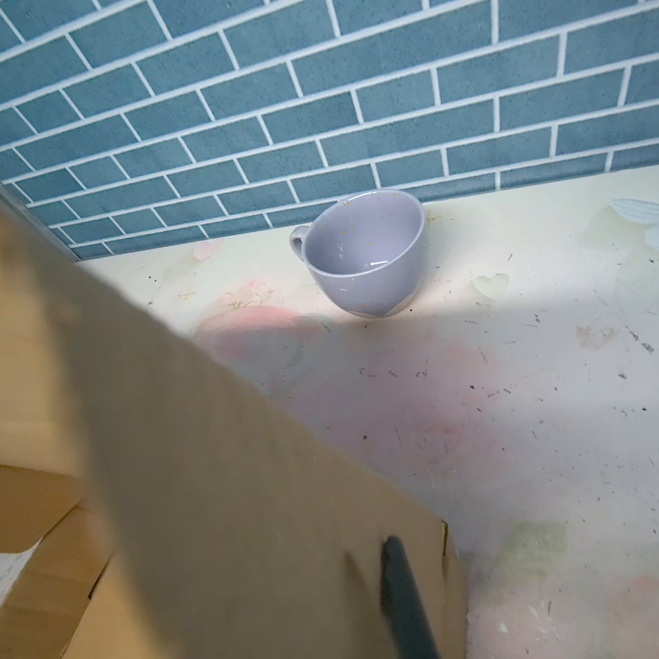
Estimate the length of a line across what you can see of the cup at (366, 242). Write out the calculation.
Physical size ~ 13.0 cm
Edges: (340, 200), (405, 305)
Apparent size = sqrt((405 - 340)**2 + (305 - 200)**2) = 123 px
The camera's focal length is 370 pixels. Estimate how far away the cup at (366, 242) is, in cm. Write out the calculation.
Distance = focal length * physical size / apparent size = 370 * 13.0 / 123 = 39.1 cm
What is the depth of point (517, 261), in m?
0.38
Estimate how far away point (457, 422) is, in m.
0.29
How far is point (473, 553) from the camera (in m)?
0.24
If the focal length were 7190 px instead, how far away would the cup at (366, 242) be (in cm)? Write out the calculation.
Distance = focal length * physical size / apparent size = 7190 * 13.0 / 123 = 759.9 cm
